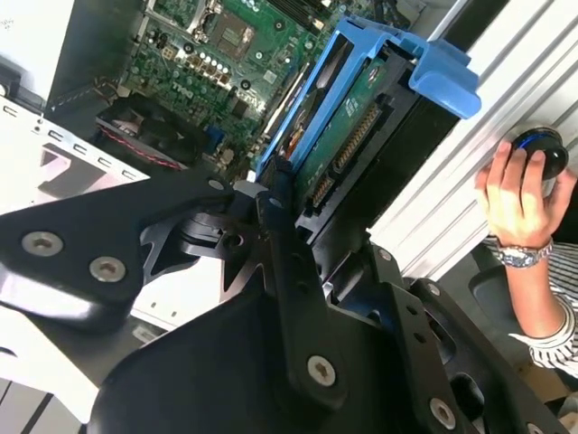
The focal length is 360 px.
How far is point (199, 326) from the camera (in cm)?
6.9
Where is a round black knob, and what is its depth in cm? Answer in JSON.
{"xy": [544, 146], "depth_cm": 41.7}
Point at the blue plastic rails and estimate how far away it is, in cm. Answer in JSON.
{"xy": [447, 77], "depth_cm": 9.9}
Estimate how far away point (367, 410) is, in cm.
6.7
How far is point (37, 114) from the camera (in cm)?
29.6
